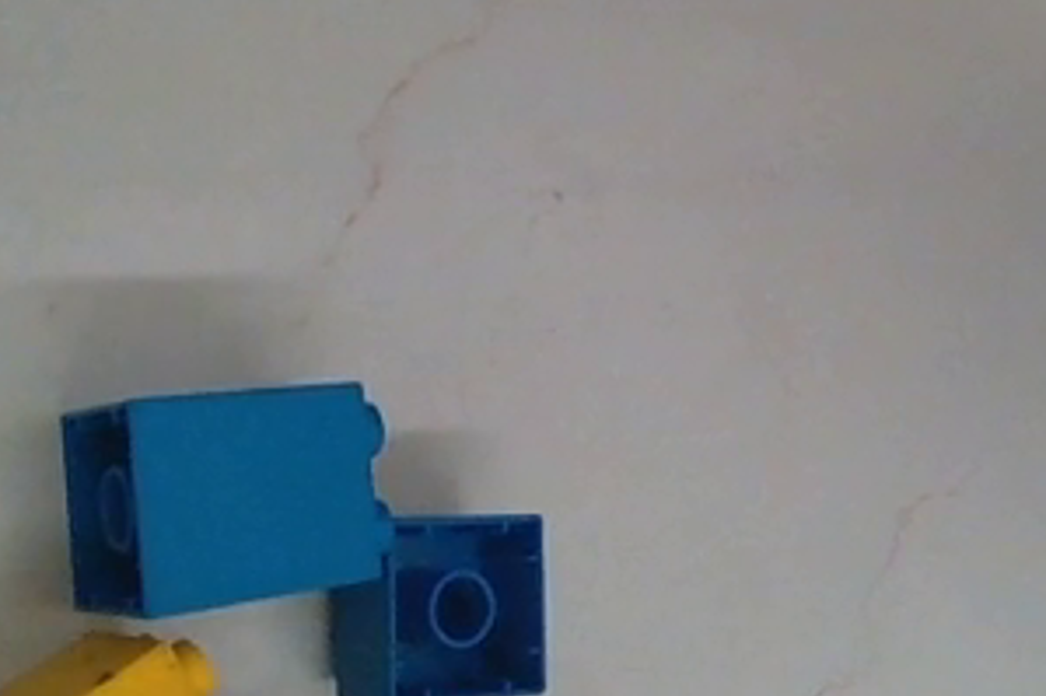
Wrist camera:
(1) can you tell me if the blue brick @ (453, 631) is down or up from the blue lego @ (225, 498) in the picture? Answer in JSON.
Solution: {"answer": "down"}
(2) Keeping the blue lego @ (225, 498) where it is, which way must the blue brick @ (453, 631) be moved to reach it, right or left? Answer in JSON.
Solution: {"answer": "left"}
(3) With the gripper camera view in mind, would the blue lego @ (225, 498) be narrower than 6 centimetres? Answer in JSON.
Solution: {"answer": true}
